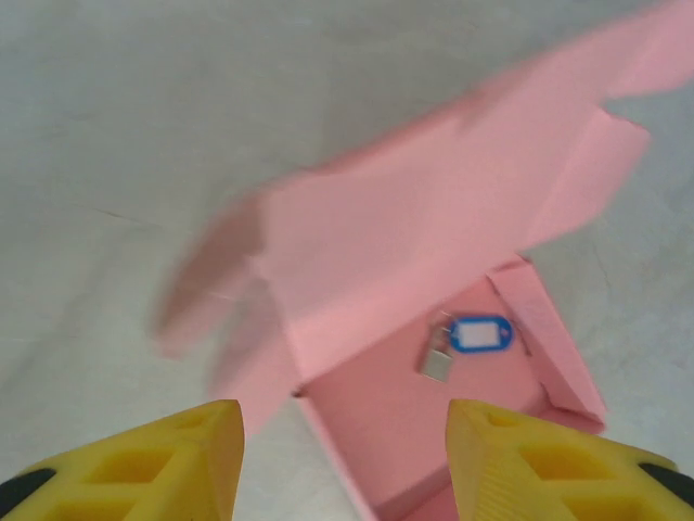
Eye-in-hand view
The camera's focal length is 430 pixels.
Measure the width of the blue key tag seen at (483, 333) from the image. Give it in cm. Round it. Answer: My estimate is 2 centimetres.
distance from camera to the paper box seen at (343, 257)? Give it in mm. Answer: Maybe 139 millimetres.
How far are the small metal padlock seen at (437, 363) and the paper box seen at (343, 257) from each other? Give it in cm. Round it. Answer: Around 15 centimetres.
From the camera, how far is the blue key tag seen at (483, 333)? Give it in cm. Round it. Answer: Estimated at 27 centimetres.
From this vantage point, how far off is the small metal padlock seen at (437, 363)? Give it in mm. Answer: Its depth is about 265 millimetres.
